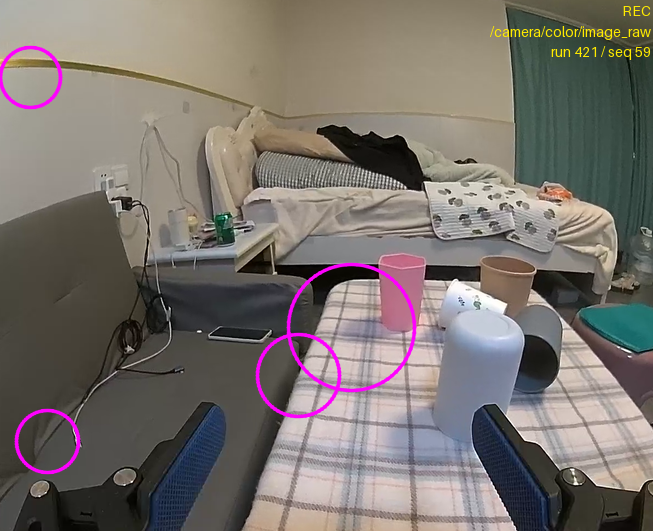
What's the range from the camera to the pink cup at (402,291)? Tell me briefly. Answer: Approximately 43.3 centimetres.
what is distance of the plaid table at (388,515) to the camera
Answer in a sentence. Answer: I'd say 18.6 centimetres.
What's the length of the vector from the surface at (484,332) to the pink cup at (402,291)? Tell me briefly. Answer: Estimated: 20.0 centimetres.
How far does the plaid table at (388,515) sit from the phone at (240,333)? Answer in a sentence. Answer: I get 73.1 centimetres.
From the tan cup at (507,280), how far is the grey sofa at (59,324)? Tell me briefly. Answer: Around 87.8 centimetres.
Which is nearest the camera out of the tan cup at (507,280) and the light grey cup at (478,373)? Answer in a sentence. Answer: The light grey cup is closest.
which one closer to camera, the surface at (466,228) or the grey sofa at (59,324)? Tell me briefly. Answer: Should be the grey sofa at (59,324).
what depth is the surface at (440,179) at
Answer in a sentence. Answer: It's 186.3 centimetres away.
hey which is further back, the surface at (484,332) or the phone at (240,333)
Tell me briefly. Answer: The phone at (240,333), by depth.
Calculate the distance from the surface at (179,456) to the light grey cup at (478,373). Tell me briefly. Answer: Just about 22.5 centimetres.
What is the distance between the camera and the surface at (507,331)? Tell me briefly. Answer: Estimated at 23.3 centimetres.
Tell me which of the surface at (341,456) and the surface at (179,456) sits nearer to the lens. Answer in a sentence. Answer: The surface at (179,456) is the nearer one.
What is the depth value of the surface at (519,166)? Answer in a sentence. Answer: Its depth is about 272.9 centimetres.
